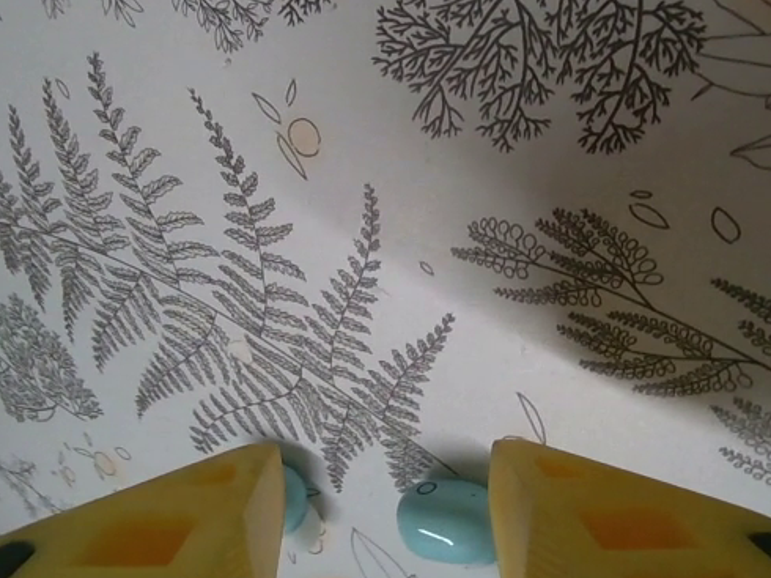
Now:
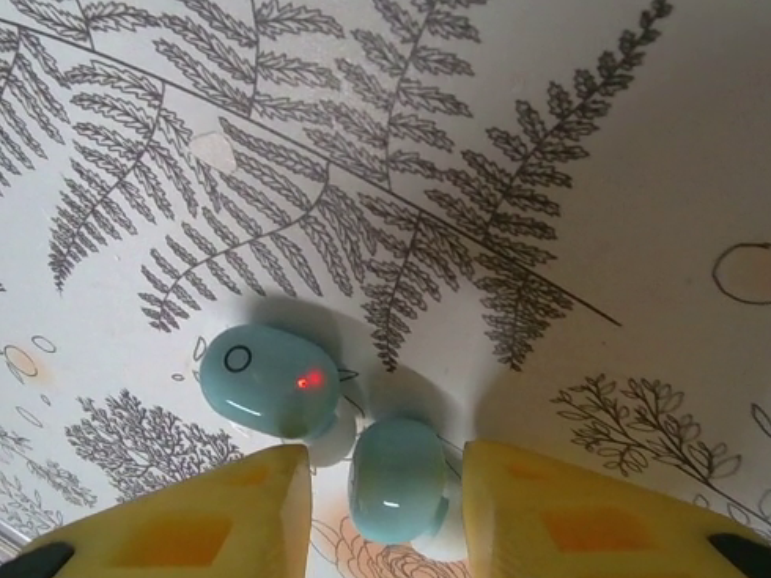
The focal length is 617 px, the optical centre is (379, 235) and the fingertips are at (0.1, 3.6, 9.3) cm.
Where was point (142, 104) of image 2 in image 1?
[203, 320]
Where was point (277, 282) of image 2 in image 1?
[273, 429]
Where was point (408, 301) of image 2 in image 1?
[346, 449]
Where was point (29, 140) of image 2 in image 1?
[135, 328]
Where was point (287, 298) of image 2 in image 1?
[278, 439]
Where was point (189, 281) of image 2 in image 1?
[221, 422]
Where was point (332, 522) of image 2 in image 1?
out of view
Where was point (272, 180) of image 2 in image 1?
[272, 371]
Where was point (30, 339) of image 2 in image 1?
[114, 449]
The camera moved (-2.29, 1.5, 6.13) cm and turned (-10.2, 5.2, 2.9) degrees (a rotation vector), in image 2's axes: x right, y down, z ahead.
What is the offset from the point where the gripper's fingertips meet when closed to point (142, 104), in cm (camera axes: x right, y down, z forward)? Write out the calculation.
Match in image 1: (203, 320)
Lens distortion: small
Corrected for the turn = (203, 320) rotated by (10.2, -5.2, -2.9) degrees = (145, 221)
Parallax in y = 221 - 104 = 117 px
Pixels from centre = 221 - 235 = -14 px
Depth = (focal length * move down - pixels from centre * move ahead) / parallax = (617 * 1.5 - (-14) * 6.13) / 117 = (925.5 - (-85.82)) / 117 = 1011.32 / 117 = 8.6 cm
Right of the camera = (x - centre x) * depth / focal length = (142 - 379) * 8.6 / 617 = -3.3 cm
Down from the camera = (y - centre y) * depth / focal length = (104 - 235) * 8.6 / 617 = -1.8 cm
Offset = (right, down, depth) - fingertips = (-3.3, -1.8, 8.6) - (0.1, 3.6, 9.3) = (-3.4, -5.4, -0.7) cm
If I closed now, would that point be between the fingertips? no
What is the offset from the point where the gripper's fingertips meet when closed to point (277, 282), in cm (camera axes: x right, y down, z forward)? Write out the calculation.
Match in image 1: (273, 429)
Lens distortion: small
Corrected for the turn = (273, 429) rotated by (10.2, -5.2, -2.9) degrees = (227, 322)
Parallax in x = 227 - 277 = -50 px
Pixels from centre = 227 - 379 = -152 px
Depth = (focal length * move right - pixels from centre * move ahead) / parallax = (617 * (-2.29) - (-152) * 6.13) / (-50) = (-1412.93 - (-931.76)) / (-50) = -481.17 / (-50) = 9.6 cm
Right of the camera = (x - centre x) * depth / focal length = (277 - 379) * 9.6 / 617 = -1.6 cm
Down from the camera = (y - centre y) * depth / focal length = (282 - 235) * 9.6 / 617 = 0.7 cm
Offset = (right, down, depth) - fingertips = (-1.6, 0.7, 9.6) - (0.1, 3.6, 9.3) = (-1.7, -2.9, 0.3) cm
If I closed now, would that point be between the fingertips? no
